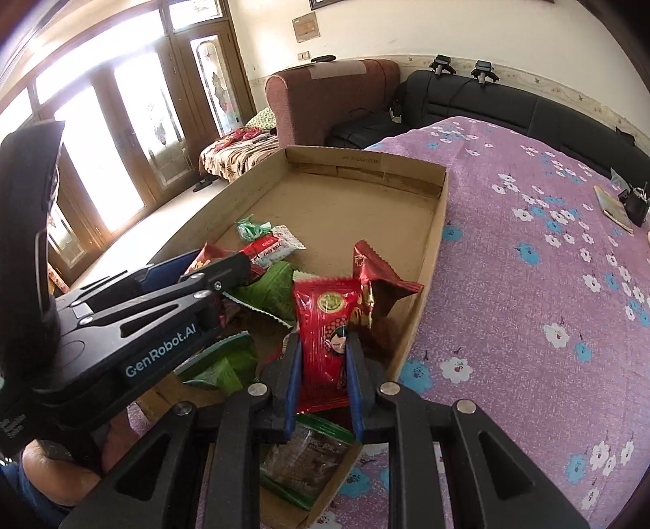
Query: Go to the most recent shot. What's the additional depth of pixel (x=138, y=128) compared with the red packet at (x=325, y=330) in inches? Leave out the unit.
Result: 64.5
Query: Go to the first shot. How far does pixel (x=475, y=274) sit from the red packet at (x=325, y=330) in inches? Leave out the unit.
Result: 5.4
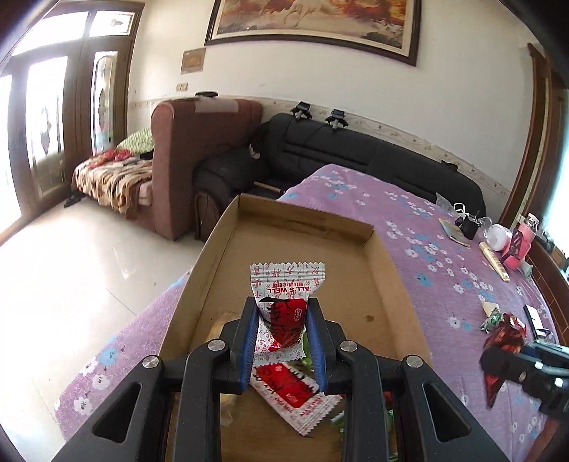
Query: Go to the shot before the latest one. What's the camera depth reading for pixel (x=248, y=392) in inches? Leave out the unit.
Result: 2.9
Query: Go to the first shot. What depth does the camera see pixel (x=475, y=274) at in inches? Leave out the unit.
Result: 6.9
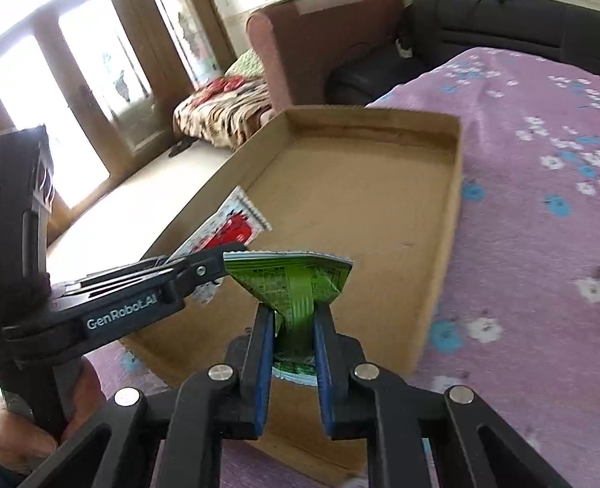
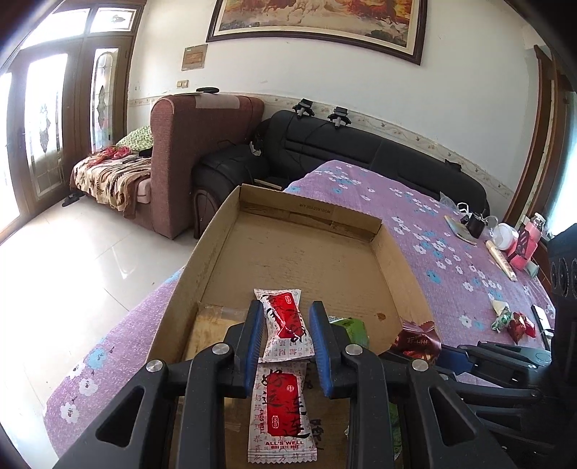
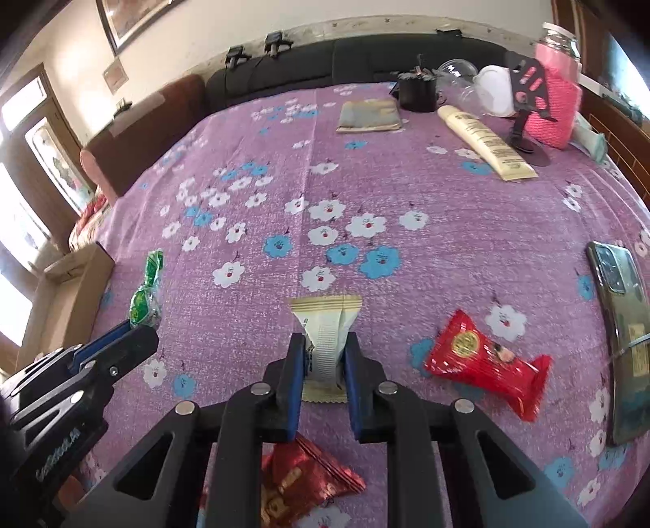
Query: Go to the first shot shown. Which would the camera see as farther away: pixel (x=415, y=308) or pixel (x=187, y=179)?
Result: pixel (x=187, y=179)
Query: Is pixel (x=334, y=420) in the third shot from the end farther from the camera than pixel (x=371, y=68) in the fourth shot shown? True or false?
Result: false
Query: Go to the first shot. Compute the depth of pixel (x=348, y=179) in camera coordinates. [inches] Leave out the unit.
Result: 11.0
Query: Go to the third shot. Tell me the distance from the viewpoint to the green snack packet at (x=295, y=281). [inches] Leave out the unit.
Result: 4.4
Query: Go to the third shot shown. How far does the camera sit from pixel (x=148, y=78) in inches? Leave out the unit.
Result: 92.1
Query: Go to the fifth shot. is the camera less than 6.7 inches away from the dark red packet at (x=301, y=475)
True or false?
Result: true
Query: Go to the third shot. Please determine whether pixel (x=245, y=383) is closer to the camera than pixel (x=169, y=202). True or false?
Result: true
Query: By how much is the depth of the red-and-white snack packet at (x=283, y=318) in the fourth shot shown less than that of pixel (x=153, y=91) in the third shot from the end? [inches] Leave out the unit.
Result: 90.0
